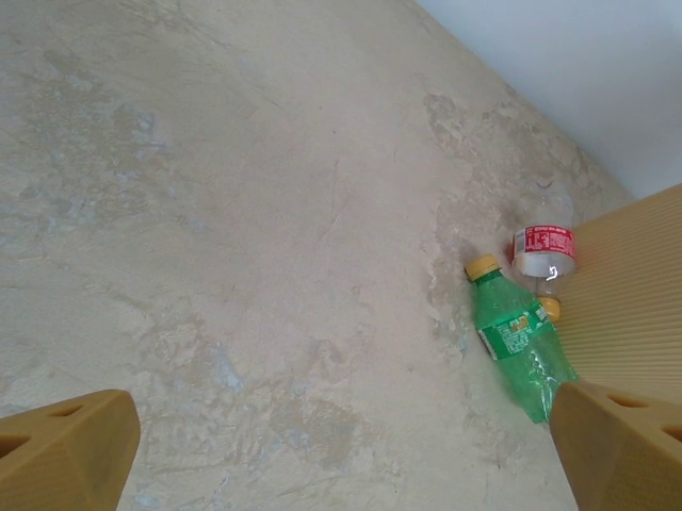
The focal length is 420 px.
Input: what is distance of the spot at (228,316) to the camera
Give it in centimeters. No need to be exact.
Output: 27
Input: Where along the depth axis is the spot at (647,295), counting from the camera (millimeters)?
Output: 367
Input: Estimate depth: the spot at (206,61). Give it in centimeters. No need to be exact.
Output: 32
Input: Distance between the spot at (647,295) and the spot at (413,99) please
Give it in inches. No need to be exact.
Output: 12
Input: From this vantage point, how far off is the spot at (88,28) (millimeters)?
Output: 276
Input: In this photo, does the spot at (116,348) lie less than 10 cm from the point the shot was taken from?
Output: no
